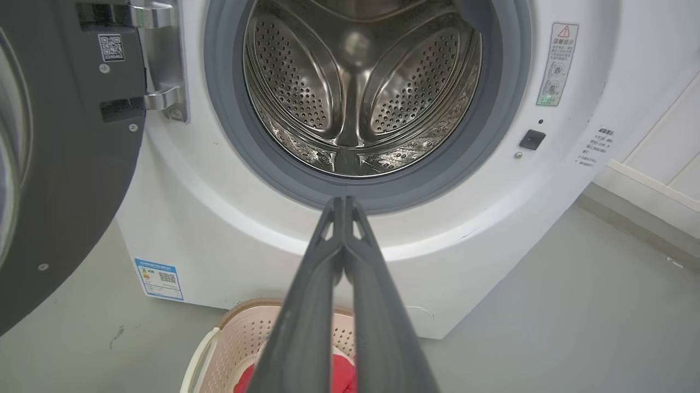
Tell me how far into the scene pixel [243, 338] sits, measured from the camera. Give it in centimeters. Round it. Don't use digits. forty-five centimetres
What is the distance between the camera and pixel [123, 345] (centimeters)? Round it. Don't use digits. forty-five centimetres
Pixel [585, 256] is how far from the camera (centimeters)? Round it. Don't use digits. one hundred centimetres
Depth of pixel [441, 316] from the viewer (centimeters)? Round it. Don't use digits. fifty-two centimetres
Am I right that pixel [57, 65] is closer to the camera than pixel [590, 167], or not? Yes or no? yes
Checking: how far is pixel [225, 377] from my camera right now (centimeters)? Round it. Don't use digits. forty-two centimetres
